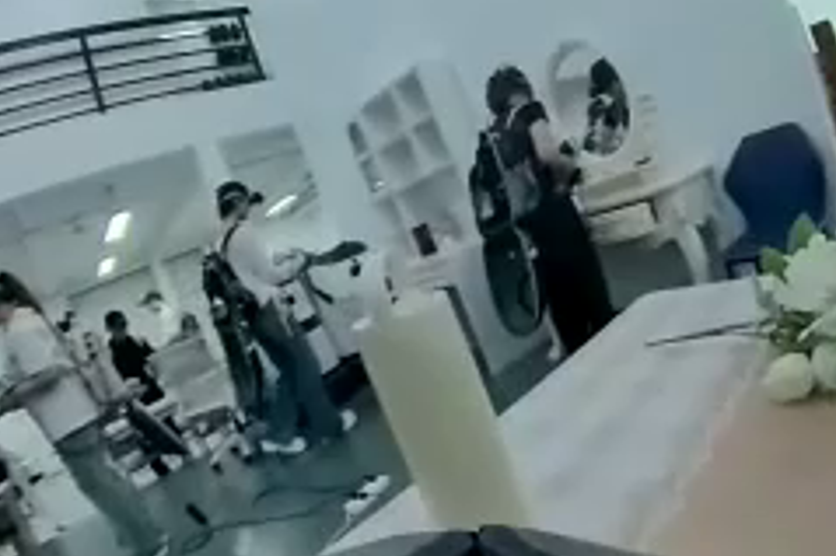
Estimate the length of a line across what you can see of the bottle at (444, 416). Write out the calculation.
Real size ≈ 5.9 cm
Endpoints: (396, 437), (489, 398)
Size in the image = √((489 − 396)² + (437 − 398)²) = 101 px
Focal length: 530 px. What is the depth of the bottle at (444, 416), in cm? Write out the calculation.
Depth = focal length × real size ÷ size in the image = 530 × 5.9 ÷ 101 = 31.0 cm
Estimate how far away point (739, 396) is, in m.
0.386
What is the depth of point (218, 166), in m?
4.148
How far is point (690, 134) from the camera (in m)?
2.341
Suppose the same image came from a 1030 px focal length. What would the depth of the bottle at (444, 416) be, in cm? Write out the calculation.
Depth = focal length × real size ÷ size in the image = 1030 × 5.9 ÷ 101 = 60.2 cm
